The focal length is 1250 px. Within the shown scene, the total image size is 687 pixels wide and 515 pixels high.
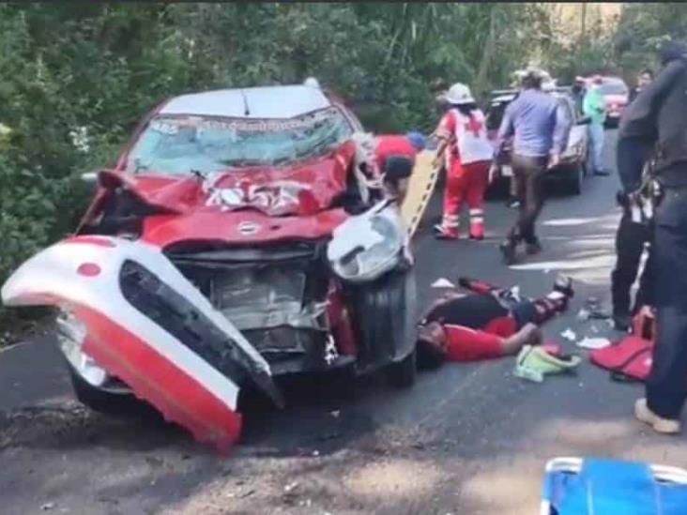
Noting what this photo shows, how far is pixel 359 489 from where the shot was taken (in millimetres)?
5543

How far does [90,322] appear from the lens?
18.4ft

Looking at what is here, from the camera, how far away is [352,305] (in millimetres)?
6461

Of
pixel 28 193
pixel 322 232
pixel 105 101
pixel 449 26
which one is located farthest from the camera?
pixel 449 26

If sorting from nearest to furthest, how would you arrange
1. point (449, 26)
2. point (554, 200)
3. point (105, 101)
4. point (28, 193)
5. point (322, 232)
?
point (322, 232) → point (28, 193) → point (105, 101) → point (554, 200) → point (449, 26)

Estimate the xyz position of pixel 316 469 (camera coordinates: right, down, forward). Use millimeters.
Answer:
(-125, 994, 5844)

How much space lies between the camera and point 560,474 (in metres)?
4.07

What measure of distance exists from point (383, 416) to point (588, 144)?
1455cm

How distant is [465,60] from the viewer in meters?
23.4

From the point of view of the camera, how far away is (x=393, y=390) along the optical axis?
280 inches

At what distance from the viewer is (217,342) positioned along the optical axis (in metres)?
5.92

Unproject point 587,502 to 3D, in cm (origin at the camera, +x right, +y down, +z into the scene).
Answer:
(74, 74, 377)

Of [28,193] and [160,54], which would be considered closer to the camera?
[28,193]

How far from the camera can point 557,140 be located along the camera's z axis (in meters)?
12.2

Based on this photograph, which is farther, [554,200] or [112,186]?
[554,200]

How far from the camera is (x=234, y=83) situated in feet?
51.3

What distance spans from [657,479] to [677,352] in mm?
2203

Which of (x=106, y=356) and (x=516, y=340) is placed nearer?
(x=106, y=356)

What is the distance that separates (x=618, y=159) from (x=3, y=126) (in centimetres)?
552

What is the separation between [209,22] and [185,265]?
10478mm

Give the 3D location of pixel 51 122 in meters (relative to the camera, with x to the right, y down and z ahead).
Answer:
(-2.62, -1.21, 11.19)

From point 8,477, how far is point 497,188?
12.8 m

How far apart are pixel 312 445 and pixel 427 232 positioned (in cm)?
782
